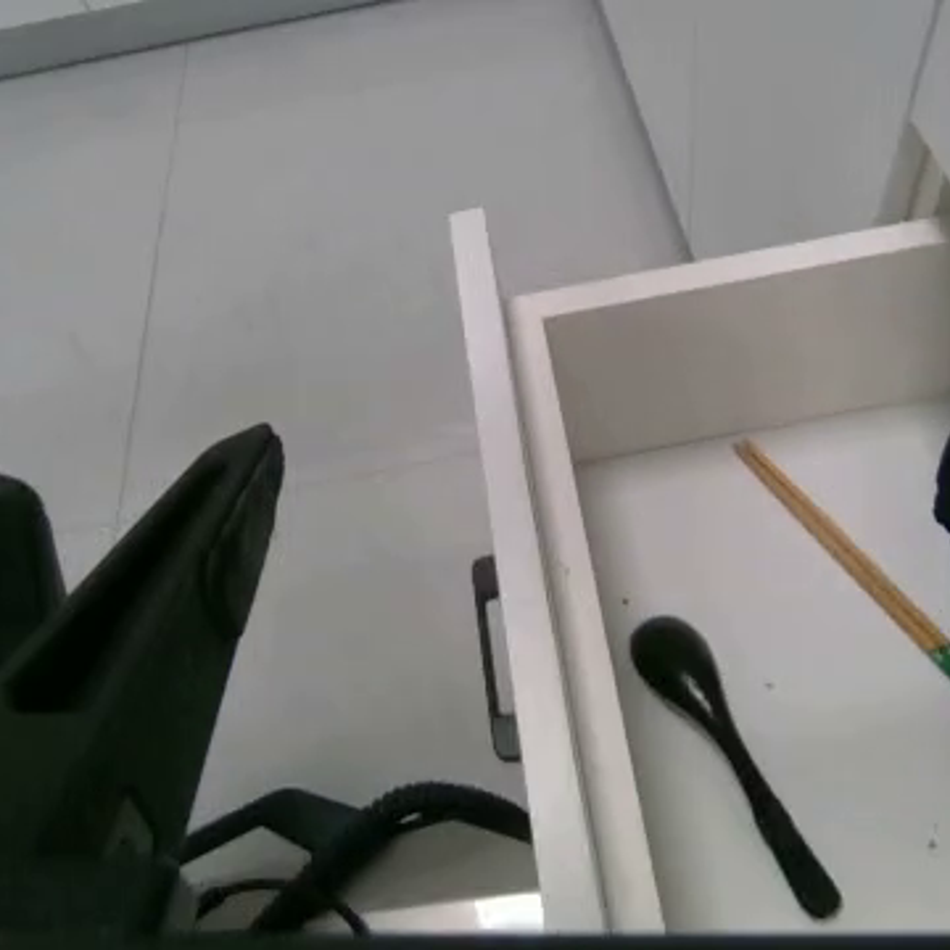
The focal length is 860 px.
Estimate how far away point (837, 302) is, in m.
0.448
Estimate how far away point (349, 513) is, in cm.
97.4
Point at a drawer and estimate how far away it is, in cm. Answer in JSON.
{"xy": [843, 344], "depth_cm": 47.5}
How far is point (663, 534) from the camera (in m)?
0.507
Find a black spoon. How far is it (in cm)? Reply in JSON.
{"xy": [668, 645], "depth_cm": 46.6}
